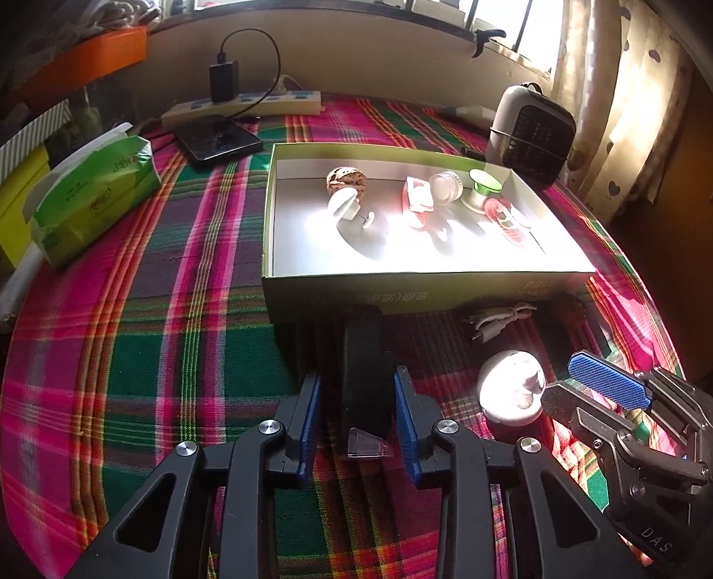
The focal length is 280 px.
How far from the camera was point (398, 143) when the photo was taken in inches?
12.35

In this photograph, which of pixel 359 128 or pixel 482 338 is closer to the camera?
pixel 482 338

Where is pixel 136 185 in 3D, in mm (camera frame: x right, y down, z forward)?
(-187, -92, 170)

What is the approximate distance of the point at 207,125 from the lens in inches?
11.21

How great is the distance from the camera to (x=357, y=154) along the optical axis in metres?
0.218

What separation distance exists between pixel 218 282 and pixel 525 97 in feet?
1.193

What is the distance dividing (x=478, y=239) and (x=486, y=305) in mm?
75

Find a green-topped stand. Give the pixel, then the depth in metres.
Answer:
(484, 190), 0.223 metres

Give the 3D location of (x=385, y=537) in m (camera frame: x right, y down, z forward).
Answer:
(0.013, 0.106, 0.083)

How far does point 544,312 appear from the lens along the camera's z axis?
0.577ft

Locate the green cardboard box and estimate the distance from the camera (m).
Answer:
[401, 294], 0.134 m

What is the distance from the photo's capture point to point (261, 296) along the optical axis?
0.150 meters

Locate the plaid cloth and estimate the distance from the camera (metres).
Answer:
[175,312], 0.135 metres

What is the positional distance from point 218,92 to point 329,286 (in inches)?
15.87

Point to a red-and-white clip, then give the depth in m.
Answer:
(507, 215), 0.213 m

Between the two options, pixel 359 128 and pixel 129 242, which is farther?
pixel 359 128

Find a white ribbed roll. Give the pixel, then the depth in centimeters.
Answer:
[444,188], 21.9 centimeters

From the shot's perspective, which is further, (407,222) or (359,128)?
(359,128)

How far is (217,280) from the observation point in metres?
0.152

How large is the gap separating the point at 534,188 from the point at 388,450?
1.235 ft

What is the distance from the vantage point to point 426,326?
153 millimetres

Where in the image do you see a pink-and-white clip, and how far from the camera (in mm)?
(418, 201), 190 mm

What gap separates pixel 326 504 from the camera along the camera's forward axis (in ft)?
0.298
